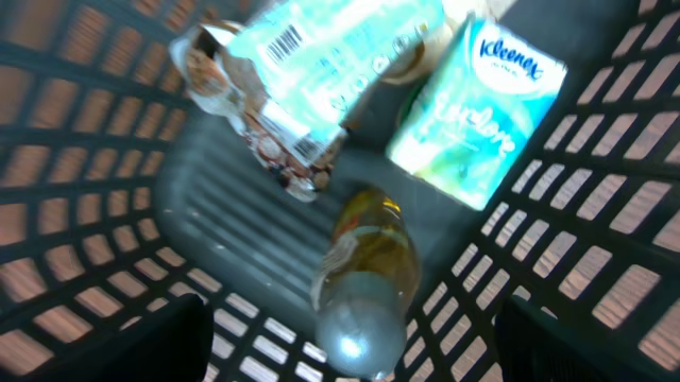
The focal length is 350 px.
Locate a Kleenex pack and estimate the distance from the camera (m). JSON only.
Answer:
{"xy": [478, 106], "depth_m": 0.153}

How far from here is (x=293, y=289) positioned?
0.952 ft

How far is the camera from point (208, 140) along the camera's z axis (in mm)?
277

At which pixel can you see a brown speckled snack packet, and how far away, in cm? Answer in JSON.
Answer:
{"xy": [267, 139], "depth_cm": 25.2}

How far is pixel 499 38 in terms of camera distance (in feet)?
0.485

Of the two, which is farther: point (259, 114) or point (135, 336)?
point (259, 114)

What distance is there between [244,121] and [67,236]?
5.06 inches

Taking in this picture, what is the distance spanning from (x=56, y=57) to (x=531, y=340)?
0.686 feet

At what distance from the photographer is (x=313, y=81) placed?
212 millimetres

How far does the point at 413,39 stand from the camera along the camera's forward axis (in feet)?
0.733

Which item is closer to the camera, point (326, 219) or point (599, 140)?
point (599, 140)

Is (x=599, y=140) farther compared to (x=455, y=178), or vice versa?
(x=599, y=140)

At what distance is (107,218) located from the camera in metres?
0.234

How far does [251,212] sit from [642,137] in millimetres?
255

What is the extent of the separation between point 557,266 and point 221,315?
21.6 centimetres

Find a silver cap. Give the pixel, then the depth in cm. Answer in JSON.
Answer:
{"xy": [362, 331], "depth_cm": 10.5}

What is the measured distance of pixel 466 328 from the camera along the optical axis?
0.205 meters

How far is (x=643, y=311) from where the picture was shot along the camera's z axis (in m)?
0.124

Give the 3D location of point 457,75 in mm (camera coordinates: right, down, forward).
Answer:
(51, -51, 152)

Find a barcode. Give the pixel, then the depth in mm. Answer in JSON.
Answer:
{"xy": [285, 45], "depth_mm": 206}

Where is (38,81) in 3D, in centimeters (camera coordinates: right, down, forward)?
(-13.5, -5.0, 15.3)
